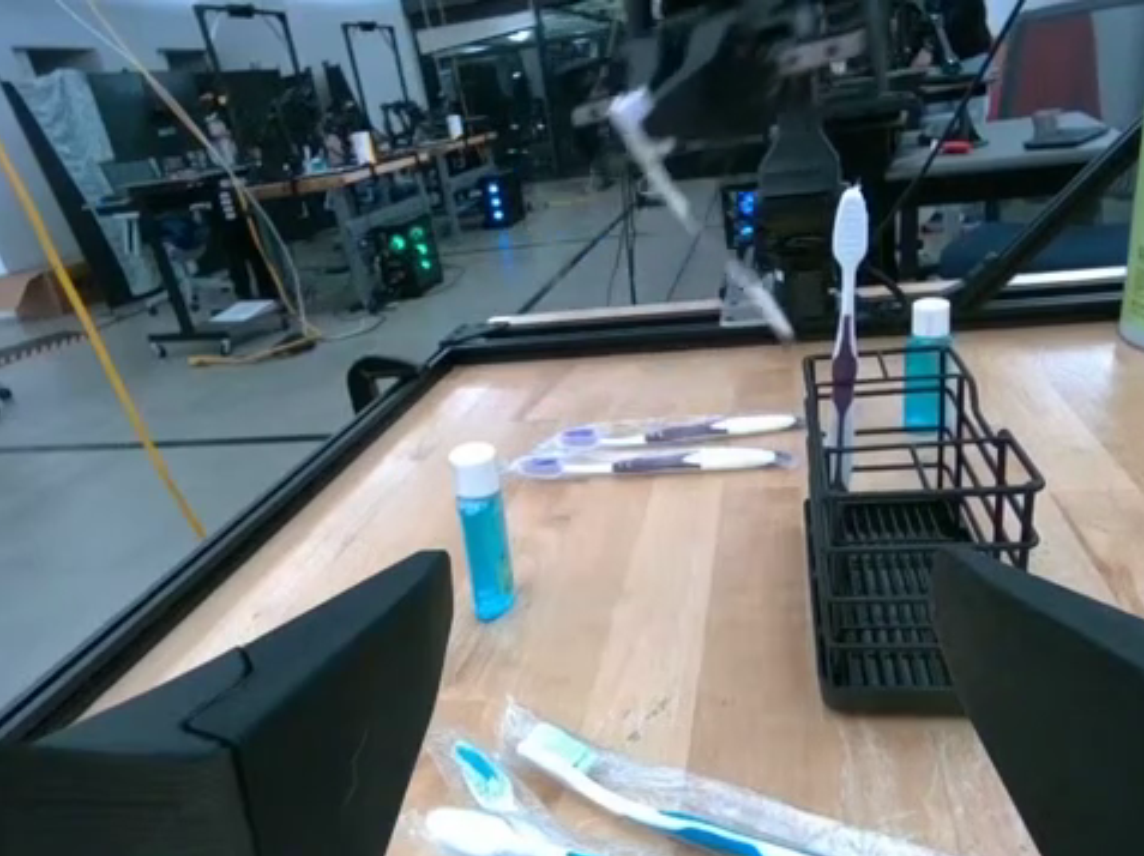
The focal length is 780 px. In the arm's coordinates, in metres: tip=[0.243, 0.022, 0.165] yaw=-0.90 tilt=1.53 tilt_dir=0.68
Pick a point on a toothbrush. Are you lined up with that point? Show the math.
Toothbrush: at (552, 751)
Spot straight below the gripper: below the picture
Gap right in the picture ~ -0.060 m
Gap up in the picture ~ 0.148 m
Picture right, in the arm's axes = (cos(yaw), sin(yaw)) = (cos(-0.90), sin(-0.90)) = (0.622, -0.783)
Picture up, in the arm's axes = (-sin(yaw), cos(yaw)) = (0.783, 0.622)
Move = gap right * picture right + gap up * picture up = -0.060 * (0.622, -0.783) + 0.148 * (0.783, 0.622) = (0.079, 0.139) m
New position = tip + move = (0.243, 0.022) + (0.079, 0.139) = (0.322, 0.161) m
Distance to move = sqrt(0.079**2 + 0.139**2) = 0.160 m
Lined up (within 0.02 m)? 0.160 >= 0.02, so no
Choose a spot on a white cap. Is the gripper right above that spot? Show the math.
White cap: at (473, 456)
Spot straight below the gripper: below the picture
Gap right in the picture ~ -0.096 m
Gap up in the picture ~ 0.261 m
Picture right, in the arm's axes = (cos(yaw), sin(yaw)) = (cos(-0.90), sin(-0.90)) = (0.622, -0.783)
Picture up, in the arm's axes = (-sin(yaw), cos(yaw)) = (0.783, 0.622)
Move = gap right * picture right + gap up * picture up = -0.096 * (0.622, -0.783) + 0.261 * (0.783, 0.622) = (0.145, 0.238) m
New position = tip + move = (0.243, 0.022) + (0.145, 0.238) = (0.388, 0.260) m
Distance to move = sqrt(0.145**2 + 0.238**2) = 0.279 m
Lined up (within 0.02 m)? 0.279 >= 0.02, so no
